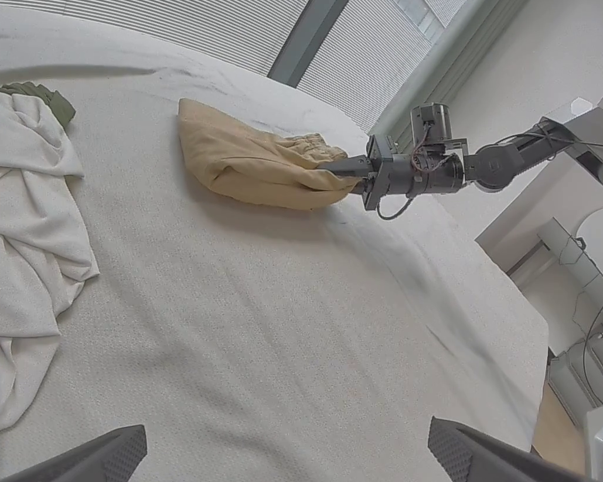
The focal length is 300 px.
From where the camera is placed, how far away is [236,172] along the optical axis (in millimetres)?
314

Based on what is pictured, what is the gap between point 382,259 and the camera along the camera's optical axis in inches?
18.08

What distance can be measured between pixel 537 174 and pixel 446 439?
2.093m

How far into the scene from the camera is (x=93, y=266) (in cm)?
18.9

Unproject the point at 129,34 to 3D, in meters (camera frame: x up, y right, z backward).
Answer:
(0.648, -0.509, -0.752)

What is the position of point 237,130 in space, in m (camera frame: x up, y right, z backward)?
(0.166, -0.094, -0.437)

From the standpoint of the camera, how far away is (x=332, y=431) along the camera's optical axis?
7.91 inches

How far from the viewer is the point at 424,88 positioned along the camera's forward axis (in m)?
1.670

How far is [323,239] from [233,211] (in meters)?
0.129

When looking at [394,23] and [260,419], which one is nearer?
[260,419]

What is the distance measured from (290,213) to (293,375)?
0.233 m

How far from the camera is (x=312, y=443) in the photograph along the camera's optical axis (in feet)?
0.607

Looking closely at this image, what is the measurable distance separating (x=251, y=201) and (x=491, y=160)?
0.320m

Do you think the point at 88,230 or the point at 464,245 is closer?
the point at 88,230

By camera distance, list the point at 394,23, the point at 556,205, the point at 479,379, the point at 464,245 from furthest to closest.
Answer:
the point at 556,205 → the point at 394,23 → the point at 464,245 → the point at 479,379

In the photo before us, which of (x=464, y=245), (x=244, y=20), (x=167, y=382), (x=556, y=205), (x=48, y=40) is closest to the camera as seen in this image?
(x=167, y=382)

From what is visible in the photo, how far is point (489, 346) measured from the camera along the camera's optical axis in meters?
0.460

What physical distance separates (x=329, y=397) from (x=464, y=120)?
2.131m

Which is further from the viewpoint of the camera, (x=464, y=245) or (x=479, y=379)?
(x=464, y=245)

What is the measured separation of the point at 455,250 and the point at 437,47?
1.448 metres

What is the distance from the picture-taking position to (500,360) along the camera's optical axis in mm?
452

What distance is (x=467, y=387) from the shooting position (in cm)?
34.0

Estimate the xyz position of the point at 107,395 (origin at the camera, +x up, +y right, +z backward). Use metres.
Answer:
(-0.087, -0.111, -0.139)
